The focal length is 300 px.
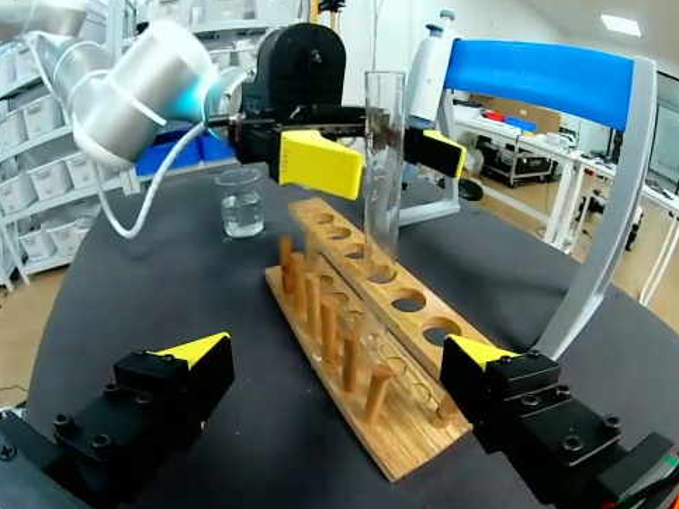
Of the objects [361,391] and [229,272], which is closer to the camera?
[361,391]

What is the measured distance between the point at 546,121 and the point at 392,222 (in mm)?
3516

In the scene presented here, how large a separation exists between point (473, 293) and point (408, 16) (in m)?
2.920

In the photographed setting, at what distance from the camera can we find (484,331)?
0.253 metres

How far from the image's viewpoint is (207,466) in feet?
0.483

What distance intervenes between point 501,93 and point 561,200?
161.9 centimetres

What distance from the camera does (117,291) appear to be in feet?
0.946

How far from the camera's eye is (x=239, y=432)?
0.571 ft

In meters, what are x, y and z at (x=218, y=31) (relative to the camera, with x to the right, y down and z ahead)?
(-0.720, -1.296, 1.272)

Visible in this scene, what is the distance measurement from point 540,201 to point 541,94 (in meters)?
3.021

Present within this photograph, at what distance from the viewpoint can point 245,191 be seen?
36.9cm

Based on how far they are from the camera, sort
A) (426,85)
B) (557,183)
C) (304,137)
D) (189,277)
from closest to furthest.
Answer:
(304,137) → (426,85) → (189,277) → (557,183)

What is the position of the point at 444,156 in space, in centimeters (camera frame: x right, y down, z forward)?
(7.0, -6.4, 18.0)

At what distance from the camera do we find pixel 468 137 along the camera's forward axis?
2.930m

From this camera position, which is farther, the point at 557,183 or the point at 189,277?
the point at 557,183

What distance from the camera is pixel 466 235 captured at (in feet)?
1.326

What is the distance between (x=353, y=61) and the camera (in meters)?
2.123
